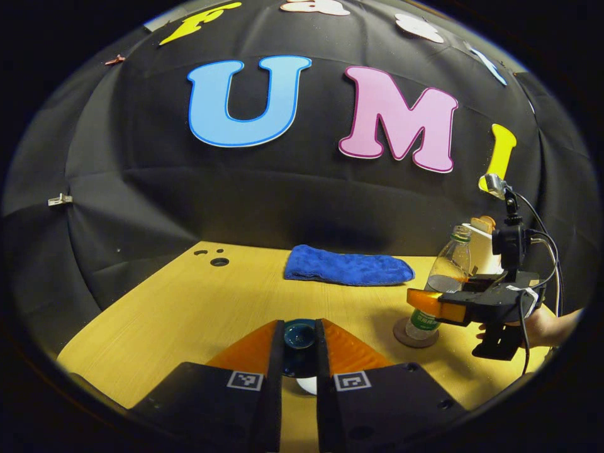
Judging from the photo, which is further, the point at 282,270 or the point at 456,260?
the point at 282,270

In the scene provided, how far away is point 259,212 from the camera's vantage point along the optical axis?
0.560 metres

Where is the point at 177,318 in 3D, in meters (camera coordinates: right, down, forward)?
(-0.223, 0.188, 0.277)

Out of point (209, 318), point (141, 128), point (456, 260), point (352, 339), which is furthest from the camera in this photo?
point (141, 128)

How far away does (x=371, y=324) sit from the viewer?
1.024 feet

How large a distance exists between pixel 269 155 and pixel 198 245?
416 millimetres

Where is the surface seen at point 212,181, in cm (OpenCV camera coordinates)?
(-24.6, -14.4, 51.0)

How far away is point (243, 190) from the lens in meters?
0.525

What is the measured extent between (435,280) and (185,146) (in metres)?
0.646

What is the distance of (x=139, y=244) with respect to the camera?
530mm

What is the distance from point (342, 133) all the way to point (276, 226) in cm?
34.4

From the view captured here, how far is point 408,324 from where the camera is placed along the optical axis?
0.895 feet

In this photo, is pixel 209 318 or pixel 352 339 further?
pixel 209 318

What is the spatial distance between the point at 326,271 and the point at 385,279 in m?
0.146

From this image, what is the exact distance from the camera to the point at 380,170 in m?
0.478

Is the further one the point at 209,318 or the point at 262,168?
the point at 262,168

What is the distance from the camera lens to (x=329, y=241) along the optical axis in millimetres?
594

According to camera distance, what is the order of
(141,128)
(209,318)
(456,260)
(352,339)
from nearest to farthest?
(352,339) → (456,260) → (209,318) → (141,128)

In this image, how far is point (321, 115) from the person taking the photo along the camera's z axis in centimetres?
42.1

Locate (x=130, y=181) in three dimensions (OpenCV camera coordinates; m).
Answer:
(-0.562, -0.176, 0.470)

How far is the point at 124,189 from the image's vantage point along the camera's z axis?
1.518ft

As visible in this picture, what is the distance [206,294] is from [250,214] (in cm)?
28.8

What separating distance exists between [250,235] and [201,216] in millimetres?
173
